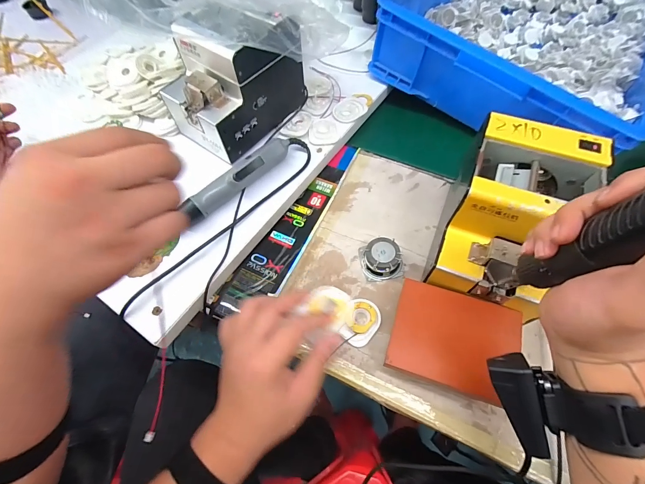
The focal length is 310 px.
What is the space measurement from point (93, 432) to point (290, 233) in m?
0.425

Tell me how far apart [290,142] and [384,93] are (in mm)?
229

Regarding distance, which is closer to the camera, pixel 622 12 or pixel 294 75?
pixel 294 75

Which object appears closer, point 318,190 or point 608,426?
point 608,426

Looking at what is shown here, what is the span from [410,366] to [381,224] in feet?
0.688

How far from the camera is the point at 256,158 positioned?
43.6cm

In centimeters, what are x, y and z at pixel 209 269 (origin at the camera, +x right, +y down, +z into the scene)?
(-15.0, 3.7, 40.8)

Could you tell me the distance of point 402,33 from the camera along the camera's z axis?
48.7 cm

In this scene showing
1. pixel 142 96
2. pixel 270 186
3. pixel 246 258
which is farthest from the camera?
pixel 142 96

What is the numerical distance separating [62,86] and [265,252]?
51.6cm

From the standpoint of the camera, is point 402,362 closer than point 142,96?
Yes

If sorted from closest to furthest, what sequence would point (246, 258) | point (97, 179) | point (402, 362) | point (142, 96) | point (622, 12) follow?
point (97, 179), point (402, 362), point (246, 258), point (142, 96), point (622, 12)

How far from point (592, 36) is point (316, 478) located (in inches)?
37.89

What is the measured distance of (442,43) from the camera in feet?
1.510

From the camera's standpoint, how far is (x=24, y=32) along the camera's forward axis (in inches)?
28.05

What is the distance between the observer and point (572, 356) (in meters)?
0.210

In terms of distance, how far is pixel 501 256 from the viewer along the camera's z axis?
0.318 metres

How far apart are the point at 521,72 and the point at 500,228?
0.794 feet

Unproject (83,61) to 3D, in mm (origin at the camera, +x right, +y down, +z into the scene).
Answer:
(-474, -358, 614)

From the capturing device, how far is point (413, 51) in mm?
501

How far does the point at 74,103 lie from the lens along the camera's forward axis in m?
0.565

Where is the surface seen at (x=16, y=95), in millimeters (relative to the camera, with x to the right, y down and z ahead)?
(-546, -261, 549)

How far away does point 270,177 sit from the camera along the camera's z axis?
48.2cm
